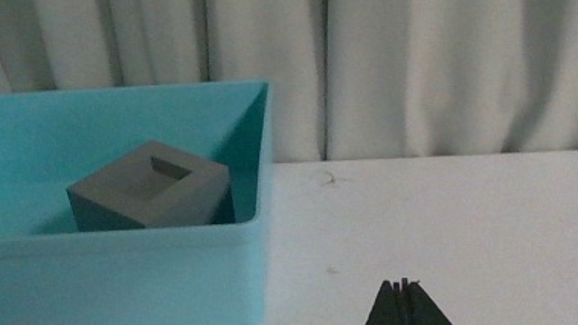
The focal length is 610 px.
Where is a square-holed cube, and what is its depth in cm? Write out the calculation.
Pixel: (159, 185)
Edge pixels: (67, 189), (229, 180)
Size in the image = √((229 − 67)² + (189 − 180)²) = 162 px
Physical size ≈ 12.2 cm
Distance from the camera = focal length × physical size ÷ size in the image = 610 × 12.2 ÷ 162 = 45.9 cm
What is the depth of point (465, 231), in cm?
53.9
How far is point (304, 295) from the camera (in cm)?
47.6
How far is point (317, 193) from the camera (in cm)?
59.6
